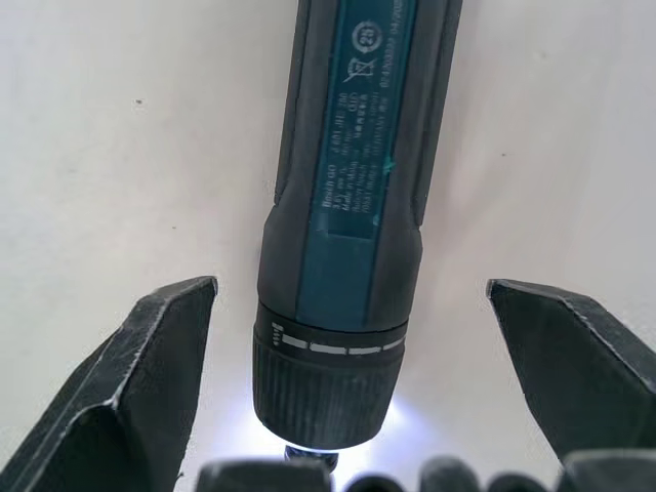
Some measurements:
camera-to-screwdriver located at (360, 154) distance ... 0.081 meters
closer to camera (the spot at (326, 56) vs the spot at (566, 87)) ... The spot at (326, 56)
the spot at (114, 365) vs the spot at (219, 125) farther ... The spot at (219, 125)
lens-to-spot at (504, 315) distance ... 0.095 meters
depth at the spot at (172, 322) ... 0.075 meters
distance camera to the spot at (298, 223) ... 0.087 meters
